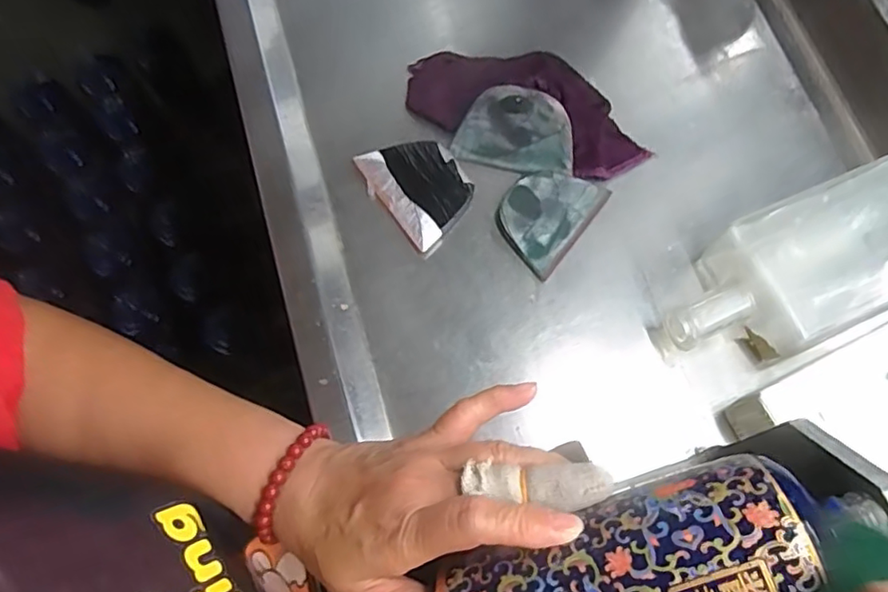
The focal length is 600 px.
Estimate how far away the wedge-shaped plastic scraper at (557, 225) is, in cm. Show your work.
Opposite edges: (604, 183), (534, 276)
Real size ≈ 8.2 cm
Apparent size = √((604 - 534)² + (276 - 183)²) = 116 px
Depth = focal length · real size / apparent size = 600 · 8.2 / 116 = 42.4 cm
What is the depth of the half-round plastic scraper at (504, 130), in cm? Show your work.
Opposite edges: (450, 143), (573, 143)
Real size ≈ 8.7 cm
Apparent size = 573 - 450 = 123 px
Depth = focal length · real size / apparent size = 600 · 8.7 / 123 = 42.4 cm
